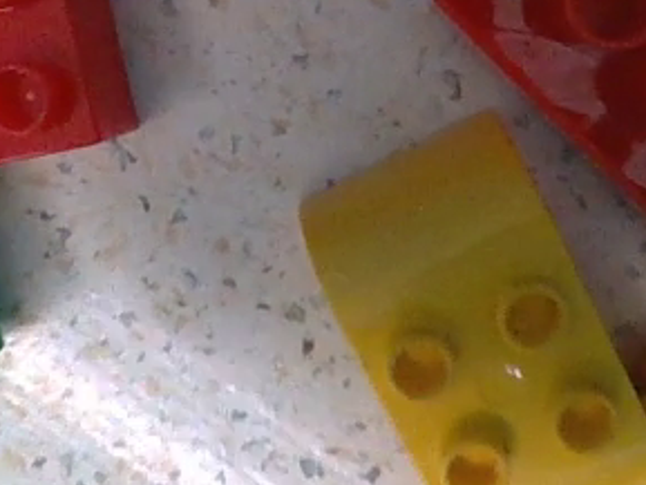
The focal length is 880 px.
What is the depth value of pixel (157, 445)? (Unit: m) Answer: roughly 0.144m
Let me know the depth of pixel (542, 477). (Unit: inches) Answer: roughly 4.7in
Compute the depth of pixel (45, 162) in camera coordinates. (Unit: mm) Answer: roughly 134mm
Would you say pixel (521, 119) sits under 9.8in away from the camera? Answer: yes
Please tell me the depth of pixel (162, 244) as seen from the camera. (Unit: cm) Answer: roughly 13.6cm
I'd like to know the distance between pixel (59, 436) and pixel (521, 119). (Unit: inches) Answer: roughly 3.5in
